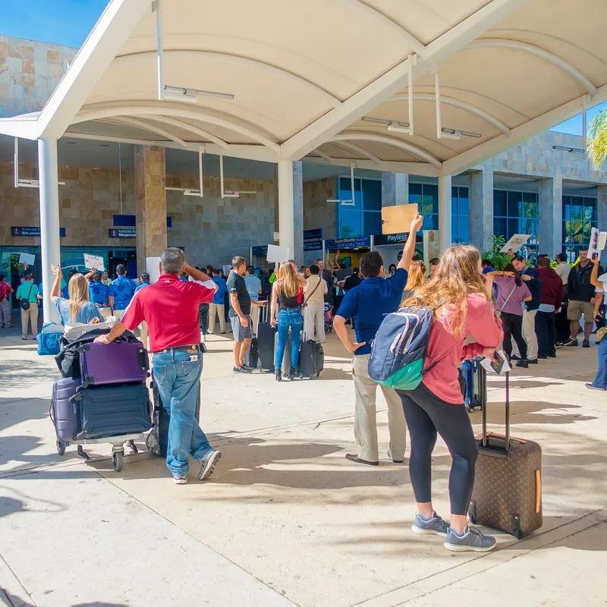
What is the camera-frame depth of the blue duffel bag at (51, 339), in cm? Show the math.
Edges: (49, 323), (49, 355)
Real size across the view ~ 29.9 cm
Size in pixels = 355 - 323 = 32 px
Focal length ~ 630 px
Depth = focal length * real size / size in pixels = 630 * 29.9 / 32 = 588.7 cm
